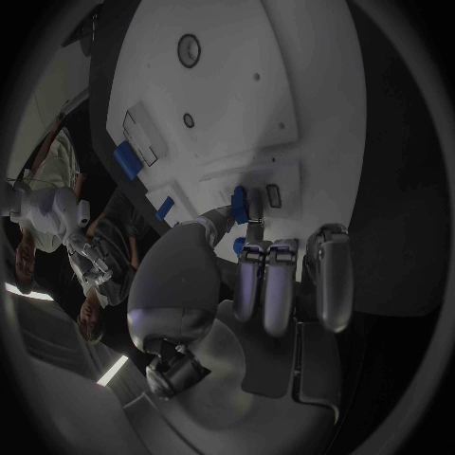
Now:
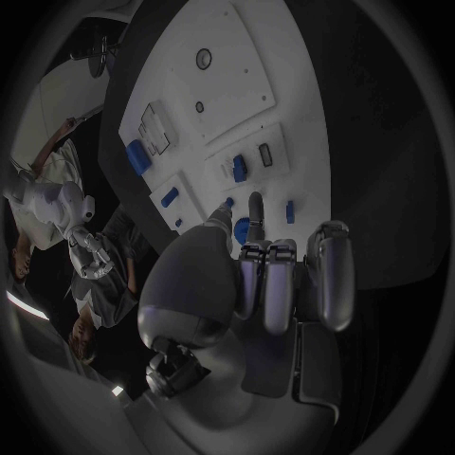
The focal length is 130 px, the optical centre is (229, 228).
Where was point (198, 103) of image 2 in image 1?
[186, 116]
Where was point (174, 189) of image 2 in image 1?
[170, 198]
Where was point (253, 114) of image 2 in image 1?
[263, 145]
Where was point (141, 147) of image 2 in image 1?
[130, 148]
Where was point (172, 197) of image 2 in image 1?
[168, 206]
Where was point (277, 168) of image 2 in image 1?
[286, 211]
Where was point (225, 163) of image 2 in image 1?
[223, 190]
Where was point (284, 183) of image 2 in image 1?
[292, 223]
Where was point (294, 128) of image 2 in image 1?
[316, 172]
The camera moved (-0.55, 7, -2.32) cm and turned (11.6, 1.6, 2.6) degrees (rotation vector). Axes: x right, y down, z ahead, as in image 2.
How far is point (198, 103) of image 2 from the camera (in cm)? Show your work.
Same point in image 1: (186, 116)
Lens distortion: too large to triangulate
Estimated depth ≈ 13.7 cm
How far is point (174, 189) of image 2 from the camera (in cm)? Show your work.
Same point in image 1: (170, 198)
Lens distortion: too large to triangulate
Estimated depth ≈ 24.1 cm
